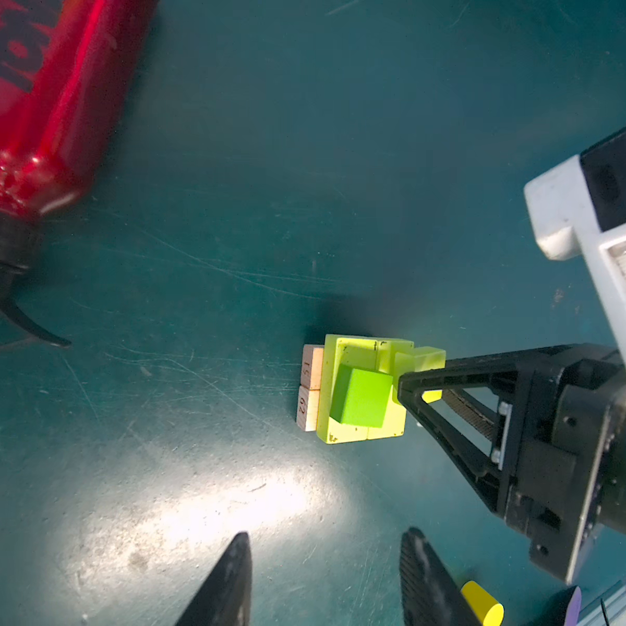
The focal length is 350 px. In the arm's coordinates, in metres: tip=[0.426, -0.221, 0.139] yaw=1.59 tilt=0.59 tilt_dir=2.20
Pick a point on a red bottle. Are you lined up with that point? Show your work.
Red bottle: pixel (35, 68)
Going straight down, the gripper lands at: (217, 407)
Offset right in the image ≈ -0.062 m
Offset up in the image ≈ 0.130 m
Image right, in the arm's axes = (cos(yaw), sin(yaw)) = (cos(1.59), sin(1.59)) = (-0.019, 1.000)
Image up, in the arm's axes = (-sin(yaw), cos(yaw)) = (-1.000, -0.019)
Move = offset right * image right + offset up * image up = -0.062 * (-0.019, 1.000) + 0.130 * (-1.000, -0.019) = (-0.129, -0.064) m
Target = tip + move = (0.426, -0.221) + (-0.129, -0.064) = (0.297, -0.285) m
Length of the move = sqrt((-0.129)^2 + (-0.064)^2) = 0.144 m
Lined up (within 0.02 m)? 0.144 >= 0.02, so no
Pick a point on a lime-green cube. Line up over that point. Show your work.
Lime-green cube: pixel (362, 392)
Going straight down, the gripper lands at: (217, 407)
Offset right in the image ≈ 0.073 m
Offset up in the image ≈ 0.009 m
Image right, in the arm's axes = (cos(yaw), sin(yaw)) = (cos(1.59), sin(1.59)) = (-0.019, 1.000)
Image up, in the arm's axes = (-sin(yaw), cos(yaw)) = (-1.000, -0.019)
Move = offset right * image right + offset up * image up = 0.073 * (-0.019, 1.000) + 0.009 * (-1.000, -0.019) = (-0.010, 0.073) m
Target = tip + move = (0.426, -0.221) + (-0.010, 0.073) = (0.416, -0.148) m
Length of the move = sqrt((-0.010)^2 + 0.073^2) = 0.074 m
Lined up before moving (within 0.02 m)? 0.074 >= 0.02, so no
